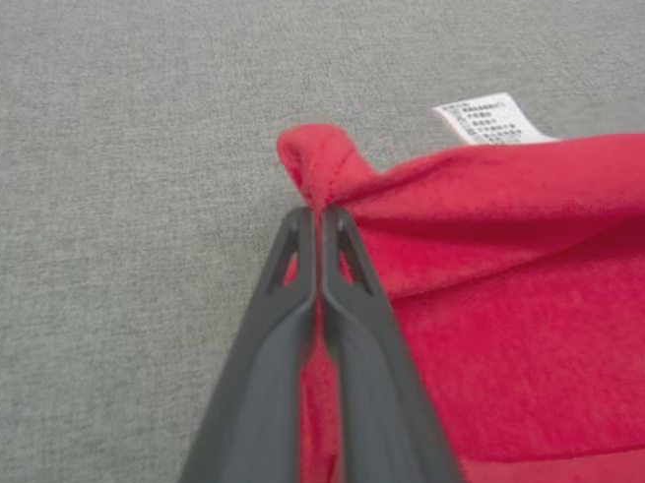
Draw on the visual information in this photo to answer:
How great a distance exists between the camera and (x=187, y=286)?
15.7cm

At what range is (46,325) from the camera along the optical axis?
0.486ft

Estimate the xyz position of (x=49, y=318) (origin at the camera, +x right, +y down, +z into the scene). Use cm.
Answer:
(-8.3, 2.3, 14.9)

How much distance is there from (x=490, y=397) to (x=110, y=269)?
0.124 meters

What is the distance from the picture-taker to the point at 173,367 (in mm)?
144

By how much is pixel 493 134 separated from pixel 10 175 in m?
0.188

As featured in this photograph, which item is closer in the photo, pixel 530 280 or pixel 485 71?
pixel 530 280

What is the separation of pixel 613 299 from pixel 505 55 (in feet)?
0.424

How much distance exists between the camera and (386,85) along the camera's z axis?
21.3 centimetres

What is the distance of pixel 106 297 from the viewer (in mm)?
153

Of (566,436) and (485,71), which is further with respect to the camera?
(485,71)

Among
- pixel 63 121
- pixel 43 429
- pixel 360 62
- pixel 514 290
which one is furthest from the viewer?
pixel 360 62

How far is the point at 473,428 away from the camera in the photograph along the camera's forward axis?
14.0 cm

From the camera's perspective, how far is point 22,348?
0.144 meters

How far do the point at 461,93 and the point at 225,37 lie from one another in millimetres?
115

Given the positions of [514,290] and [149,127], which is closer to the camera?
[514,290]

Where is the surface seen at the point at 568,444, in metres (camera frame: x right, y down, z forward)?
(0.070, 0.057, 0.141)

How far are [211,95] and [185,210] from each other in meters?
0.060

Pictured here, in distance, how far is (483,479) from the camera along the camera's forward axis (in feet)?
0.430

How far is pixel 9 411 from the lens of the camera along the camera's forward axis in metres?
0.136

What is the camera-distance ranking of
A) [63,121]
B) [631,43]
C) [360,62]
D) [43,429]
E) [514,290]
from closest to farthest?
[43,429] < [514,290] < [63,121] < [360,62] < [631,43]

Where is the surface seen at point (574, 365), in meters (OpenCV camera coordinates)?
(0.078, 0.039, 0.153)
